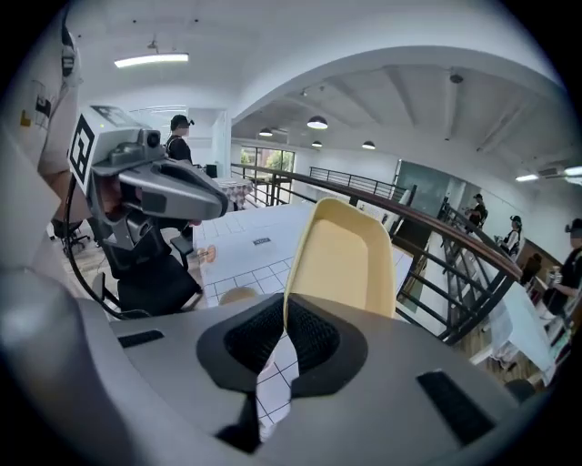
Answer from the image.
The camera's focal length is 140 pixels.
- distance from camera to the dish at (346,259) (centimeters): 15
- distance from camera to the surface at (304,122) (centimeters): 551
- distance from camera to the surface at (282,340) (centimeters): 29
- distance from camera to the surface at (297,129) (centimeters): 556
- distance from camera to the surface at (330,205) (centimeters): 16
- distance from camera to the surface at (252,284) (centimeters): 44
